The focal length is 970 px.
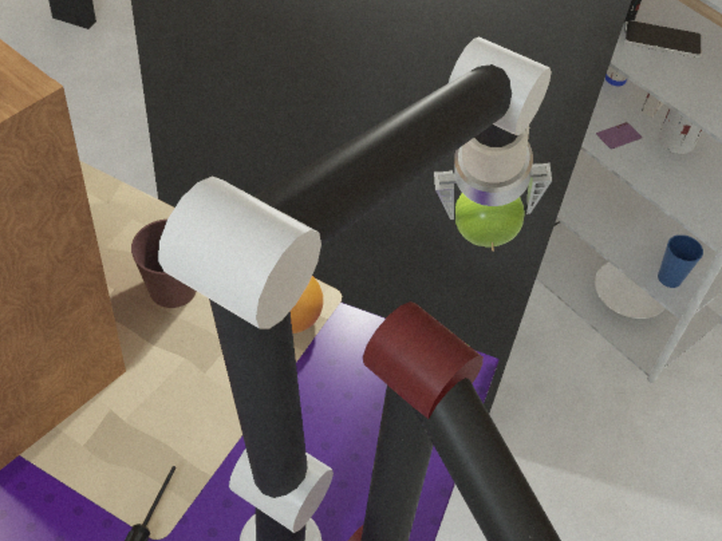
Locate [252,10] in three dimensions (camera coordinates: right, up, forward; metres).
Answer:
(-0.162, 0.390, 1.434)

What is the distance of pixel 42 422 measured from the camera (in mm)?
1102

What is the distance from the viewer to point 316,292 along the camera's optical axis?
1198mm

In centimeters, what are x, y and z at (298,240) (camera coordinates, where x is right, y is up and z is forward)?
(-3.6, 1.7, 55.4)

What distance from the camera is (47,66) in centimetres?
277.2

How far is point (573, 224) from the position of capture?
7.272 feet

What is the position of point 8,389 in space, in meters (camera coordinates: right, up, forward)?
(-0.373, -0.126, 1.014)

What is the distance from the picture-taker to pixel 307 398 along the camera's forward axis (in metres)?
1.18

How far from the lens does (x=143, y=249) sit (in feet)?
4.02

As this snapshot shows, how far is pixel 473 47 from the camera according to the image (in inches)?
34.61

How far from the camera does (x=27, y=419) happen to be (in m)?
1.07

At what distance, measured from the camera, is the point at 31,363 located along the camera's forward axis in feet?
3.35
